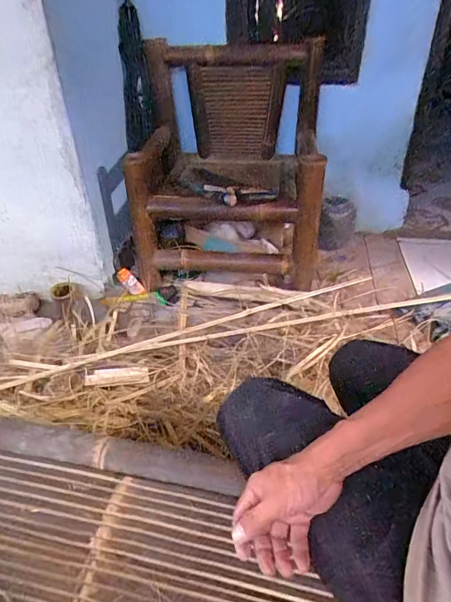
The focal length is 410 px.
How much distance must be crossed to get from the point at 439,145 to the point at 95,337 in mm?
1504

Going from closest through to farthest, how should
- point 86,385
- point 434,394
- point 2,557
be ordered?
point 434,394 < point 2,557 < point 86,385

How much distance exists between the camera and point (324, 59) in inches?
55.51

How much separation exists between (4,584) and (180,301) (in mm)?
945

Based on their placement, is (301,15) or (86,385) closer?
(86,385)

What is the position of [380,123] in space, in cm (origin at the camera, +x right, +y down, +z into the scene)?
(57.2, -65.2, 151.7)

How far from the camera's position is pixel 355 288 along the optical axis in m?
1.43

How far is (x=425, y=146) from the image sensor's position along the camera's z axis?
162.8 cm

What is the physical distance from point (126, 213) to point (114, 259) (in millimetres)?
168

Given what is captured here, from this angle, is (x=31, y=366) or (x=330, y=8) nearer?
(x=31, y=366)

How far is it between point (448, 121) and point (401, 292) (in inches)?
28.63

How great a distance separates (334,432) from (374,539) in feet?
0.55

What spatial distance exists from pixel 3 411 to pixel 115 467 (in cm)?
46.4

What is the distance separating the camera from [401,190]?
1653 millimetres

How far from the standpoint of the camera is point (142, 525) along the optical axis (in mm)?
566

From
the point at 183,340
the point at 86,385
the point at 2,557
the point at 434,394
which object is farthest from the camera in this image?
the point at 183,340

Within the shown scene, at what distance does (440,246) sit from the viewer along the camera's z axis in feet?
5.47

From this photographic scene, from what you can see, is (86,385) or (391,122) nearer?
(86,385)

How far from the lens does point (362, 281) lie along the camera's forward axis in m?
1.45

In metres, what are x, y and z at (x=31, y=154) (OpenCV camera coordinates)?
(-0.535, -0.403, 1.135)

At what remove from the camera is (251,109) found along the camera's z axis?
135.9 centimetres

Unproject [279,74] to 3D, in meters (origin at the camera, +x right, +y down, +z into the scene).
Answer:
(0.172, -0.724, 1.317)

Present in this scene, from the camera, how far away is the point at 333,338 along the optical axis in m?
1.16
